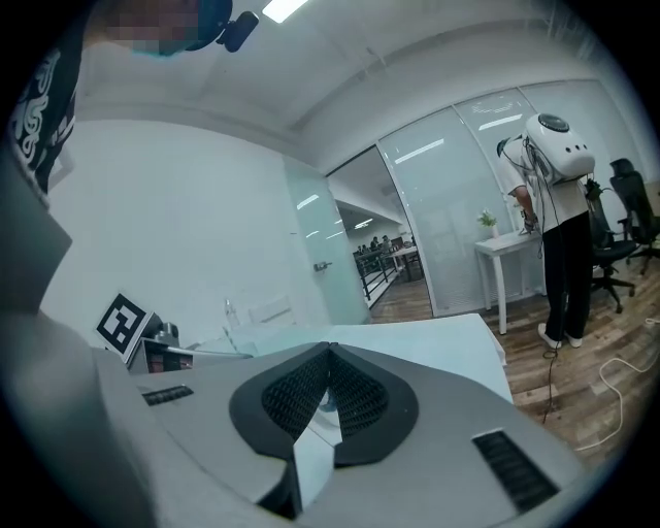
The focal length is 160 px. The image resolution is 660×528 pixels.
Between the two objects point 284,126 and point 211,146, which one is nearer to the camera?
point 211,146

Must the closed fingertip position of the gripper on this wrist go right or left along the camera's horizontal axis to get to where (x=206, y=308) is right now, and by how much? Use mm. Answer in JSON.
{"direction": "left", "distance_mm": 717}

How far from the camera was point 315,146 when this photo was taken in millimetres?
2077

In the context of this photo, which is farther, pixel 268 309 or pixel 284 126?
pixel 284 126

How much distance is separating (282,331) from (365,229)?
3.11m

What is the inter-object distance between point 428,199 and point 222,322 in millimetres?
2079

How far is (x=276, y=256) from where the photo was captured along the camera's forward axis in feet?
4.03

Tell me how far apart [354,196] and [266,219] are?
1.85m

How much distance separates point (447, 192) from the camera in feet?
4.30

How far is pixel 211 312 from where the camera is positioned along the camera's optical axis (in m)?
0.77

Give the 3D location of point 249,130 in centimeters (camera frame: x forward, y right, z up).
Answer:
(148.4, -102.0, 164.7)

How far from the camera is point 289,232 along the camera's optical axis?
1.39 m

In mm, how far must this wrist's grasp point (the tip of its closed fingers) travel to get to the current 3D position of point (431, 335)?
329

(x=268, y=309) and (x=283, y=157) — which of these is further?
(x=283, y=157)

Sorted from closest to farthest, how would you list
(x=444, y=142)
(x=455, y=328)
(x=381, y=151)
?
(x=455, y=328)
(x=444, y=142)
(x=381, y=151)

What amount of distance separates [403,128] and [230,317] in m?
2.47

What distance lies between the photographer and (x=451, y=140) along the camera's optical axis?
1.16 metres

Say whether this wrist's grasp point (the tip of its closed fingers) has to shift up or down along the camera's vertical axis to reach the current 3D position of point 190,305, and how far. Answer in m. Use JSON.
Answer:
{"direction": "down", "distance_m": 0.196}

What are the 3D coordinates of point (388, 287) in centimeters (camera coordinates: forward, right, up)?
(332.2, 128.0, -56.6)

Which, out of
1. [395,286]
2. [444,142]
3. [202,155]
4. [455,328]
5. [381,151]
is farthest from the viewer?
[395,286]

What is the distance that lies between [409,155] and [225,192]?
1871mm

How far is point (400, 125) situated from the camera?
140.2 centimetres

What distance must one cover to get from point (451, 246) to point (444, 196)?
20.77 inches

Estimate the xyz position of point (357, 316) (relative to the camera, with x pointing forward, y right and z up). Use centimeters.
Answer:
(179.9, 32.1, -65.2)

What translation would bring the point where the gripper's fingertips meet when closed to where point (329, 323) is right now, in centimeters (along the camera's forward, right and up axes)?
(134.4, -0.3, -54.3)

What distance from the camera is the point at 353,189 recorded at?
8.163 ft

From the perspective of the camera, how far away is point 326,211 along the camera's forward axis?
1.89m
